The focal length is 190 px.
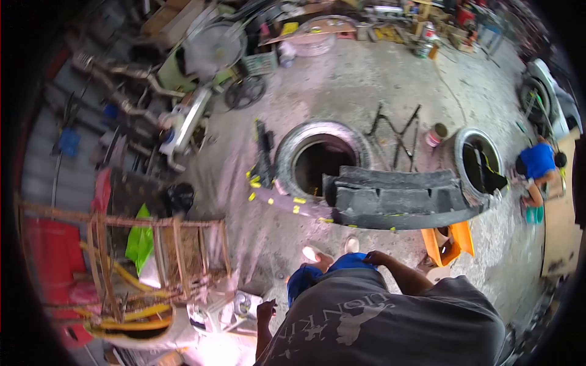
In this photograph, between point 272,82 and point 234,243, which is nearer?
point 234,243

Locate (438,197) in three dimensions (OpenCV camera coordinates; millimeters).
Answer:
(770, 85, 847)

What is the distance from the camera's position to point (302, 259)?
56.35 inches

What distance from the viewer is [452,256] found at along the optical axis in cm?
113.3

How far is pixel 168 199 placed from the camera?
1.549 meters

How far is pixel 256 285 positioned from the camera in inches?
55.64

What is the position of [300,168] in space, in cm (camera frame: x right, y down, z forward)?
(-1.0, -11.0, 156.5)

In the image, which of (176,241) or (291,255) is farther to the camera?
(291,255)

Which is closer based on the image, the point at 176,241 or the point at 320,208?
the point at 320,208

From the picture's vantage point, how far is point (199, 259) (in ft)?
4.980

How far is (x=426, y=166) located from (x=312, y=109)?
1.191m

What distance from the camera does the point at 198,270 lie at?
4.762ft

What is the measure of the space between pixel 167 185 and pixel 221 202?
0.641 m

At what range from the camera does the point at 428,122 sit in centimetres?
137.4

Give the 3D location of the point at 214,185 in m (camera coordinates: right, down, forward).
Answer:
(-0.866, 0.039, 1.714)

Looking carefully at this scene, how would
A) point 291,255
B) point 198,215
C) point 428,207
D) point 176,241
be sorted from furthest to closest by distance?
1. point 198,215
2. point 291,255
3. point 176,241
4. point 428,207

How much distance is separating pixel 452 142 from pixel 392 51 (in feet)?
4.654

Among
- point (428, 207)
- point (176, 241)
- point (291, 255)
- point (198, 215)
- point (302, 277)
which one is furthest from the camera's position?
point (198, 215)

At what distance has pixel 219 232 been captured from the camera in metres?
1.594

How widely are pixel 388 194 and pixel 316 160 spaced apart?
0.667m

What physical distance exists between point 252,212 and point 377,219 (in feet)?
3.607

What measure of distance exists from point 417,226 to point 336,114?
47.70 inches

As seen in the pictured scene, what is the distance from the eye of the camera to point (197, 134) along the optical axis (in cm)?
174.5
